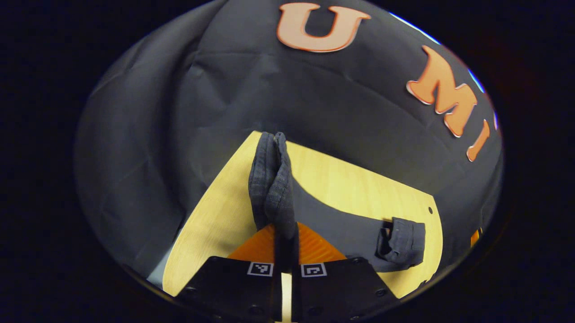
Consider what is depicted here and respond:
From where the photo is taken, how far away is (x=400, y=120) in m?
0.32

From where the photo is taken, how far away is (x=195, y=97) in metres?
0.41

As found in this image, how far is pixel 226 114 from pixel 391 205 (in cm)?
74.1

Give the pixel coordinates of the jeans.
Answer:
(335, 229)

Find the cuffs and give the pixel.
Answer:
(271,183)

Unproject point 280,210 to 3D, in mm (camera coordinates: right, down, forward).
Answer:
(-7, 52, 139)

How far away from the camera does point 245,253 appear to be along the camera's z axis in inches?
3.39

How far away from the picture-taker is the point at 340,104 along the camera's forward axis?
37.7 cm

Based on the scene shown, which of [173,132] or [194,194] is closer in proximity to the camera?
[173,132]

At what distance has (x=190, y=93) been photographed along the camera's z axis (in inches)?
15.43

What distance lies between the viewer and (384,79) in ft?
0.85

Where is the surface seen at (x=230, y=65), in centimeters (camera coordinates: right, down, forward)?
(-19.1, -38.0, 34.0)

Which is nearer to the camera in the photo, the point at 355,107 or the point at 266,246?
the point at 266,246

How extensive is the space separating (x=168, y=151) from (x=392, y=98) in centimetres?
83.5

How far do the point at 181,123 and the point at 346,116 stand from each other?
61.7 cm

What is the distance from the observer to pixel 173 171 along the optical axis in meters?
0.52

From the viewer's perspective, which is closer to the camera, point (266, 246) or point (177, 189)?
point (266, 246)

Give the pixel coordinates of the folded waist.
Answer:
[402, 244]

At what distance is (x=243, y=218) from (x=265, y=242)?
0.534 feet

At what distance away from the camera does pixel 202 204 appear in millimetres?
245
